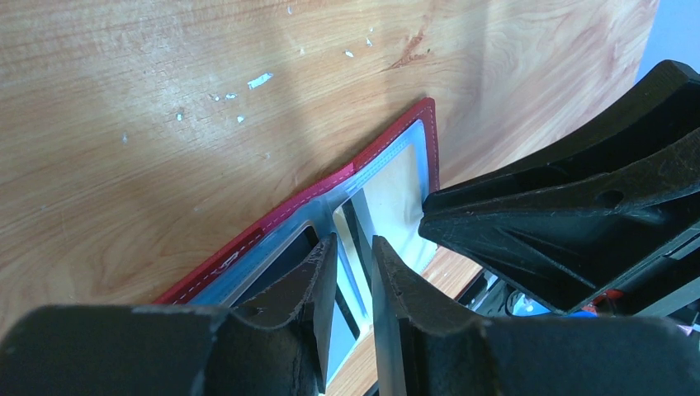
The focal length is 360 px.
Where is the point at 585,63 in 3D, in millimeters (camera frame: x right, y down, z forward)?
(213, -129, 328)

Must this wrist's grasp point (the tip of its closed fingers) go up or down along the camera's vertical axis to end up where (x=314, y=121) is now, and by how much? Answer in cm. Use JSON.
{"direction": "up", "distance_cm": 4.7}

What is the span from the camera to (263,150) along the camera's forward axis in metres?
0.120

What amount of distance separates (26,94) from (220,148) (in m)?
0.045

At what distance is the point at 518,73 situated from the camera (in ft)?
0.775

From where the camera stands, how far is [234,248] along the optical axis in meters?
0.122

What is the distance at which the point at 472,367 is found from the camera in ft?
0.117

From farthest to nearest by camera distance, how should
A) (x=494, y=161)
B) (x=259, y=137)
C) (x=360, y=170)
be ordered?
(x=494, y=161), (x=360, y=170), (x=259, y=137)

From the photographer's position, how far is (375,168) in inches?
6.17

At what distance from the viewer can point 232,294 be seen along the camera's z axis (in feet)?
0.409

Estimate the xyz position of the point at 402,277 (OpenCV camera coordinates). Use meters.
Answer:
(0.013, 0.021, 0.097)

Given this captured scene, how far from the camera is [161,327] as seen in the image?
0.105 ft

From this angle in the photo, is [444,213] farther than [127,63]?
Yes

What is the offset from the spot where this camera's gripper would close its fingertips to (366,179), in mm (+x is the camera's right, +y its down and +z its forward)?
(6, -27, 5)

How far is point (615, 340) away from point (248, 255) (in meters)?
0.112

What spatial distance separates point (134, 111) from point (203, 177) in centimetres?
2.6

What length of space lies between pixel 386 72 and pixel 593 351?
0.135 metres

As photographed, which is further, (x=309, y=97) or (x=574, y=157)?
(x=574, y=157)

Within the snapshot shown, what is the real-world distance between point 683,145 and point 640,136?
2.7cm

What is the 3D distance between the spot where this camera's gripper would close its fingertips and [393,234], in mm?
40

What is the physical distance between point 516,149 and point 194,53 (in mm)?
248

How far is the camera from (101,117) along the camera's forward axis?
0.279 feet

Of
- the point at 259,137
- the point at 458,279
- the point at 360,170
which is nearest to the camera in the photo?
the point at 259,137

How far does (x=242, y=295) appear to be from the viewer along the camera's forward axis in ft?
0.412

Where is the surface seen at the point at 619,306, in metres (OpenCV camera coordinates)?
(0.117, 0.047, 0.157)

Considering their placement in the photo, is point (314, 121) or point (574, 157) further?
point (574, 157)

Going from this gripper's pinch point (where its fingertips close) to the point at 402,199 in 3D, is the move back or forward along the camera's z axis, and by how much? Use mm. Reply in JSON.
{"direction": "forward", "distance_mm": 30}
